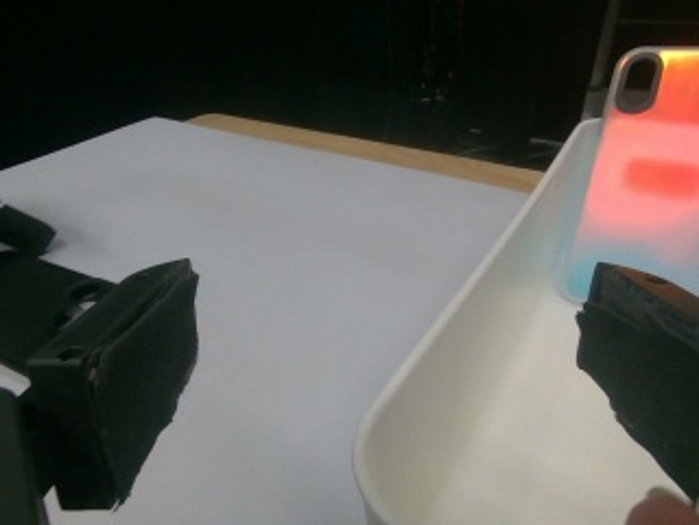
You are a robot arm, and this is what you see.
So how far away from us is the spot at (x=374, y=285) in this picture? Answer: Estimated at 12.4 inches.
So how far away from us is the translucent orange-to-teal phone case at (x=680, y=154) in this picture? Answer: Estimated at 10.3 inches.
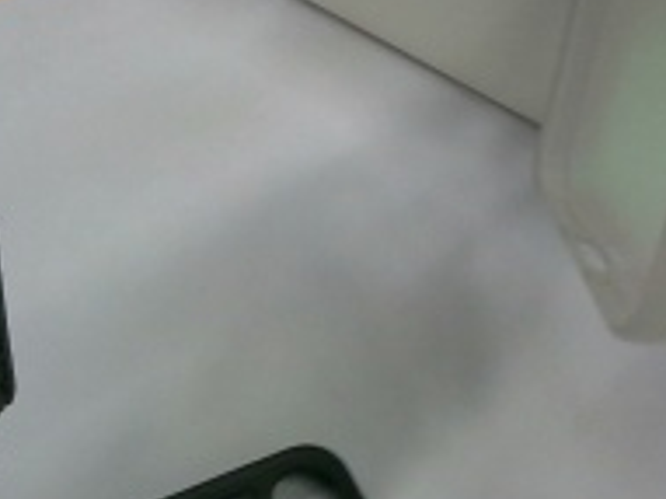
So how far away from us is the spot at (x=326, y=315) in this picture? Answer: Estimated at 10.3 inches.
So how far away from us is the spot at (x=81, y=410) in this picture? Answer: Estimated at 8.9 inches.
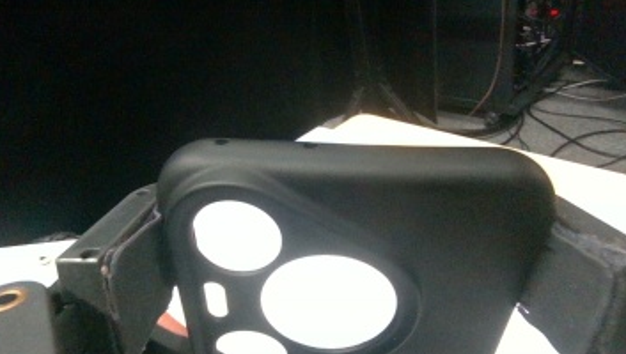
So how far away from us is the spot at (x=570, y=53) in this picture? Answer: Estimated at 73.3 inches.
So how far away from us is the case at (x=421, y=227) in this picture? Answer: Estimated at 3.0 inches.
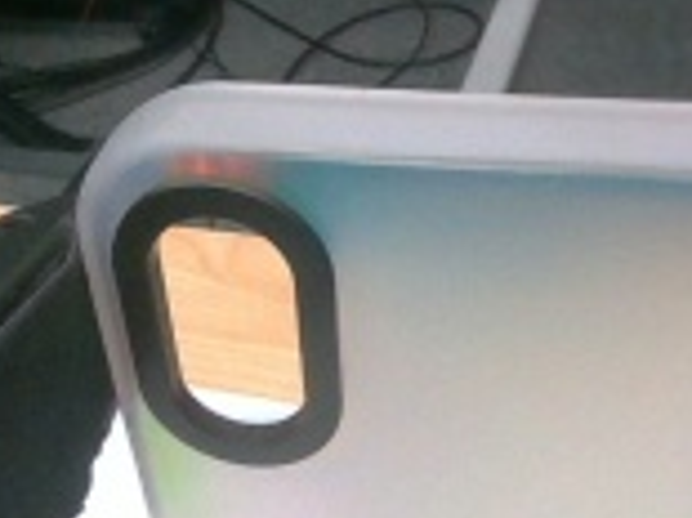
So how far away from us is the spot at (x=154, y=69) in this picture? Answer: Estimated at 65.5 inches.
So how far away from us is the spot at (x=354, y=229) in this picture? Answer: Estimated at 2.8 inches.
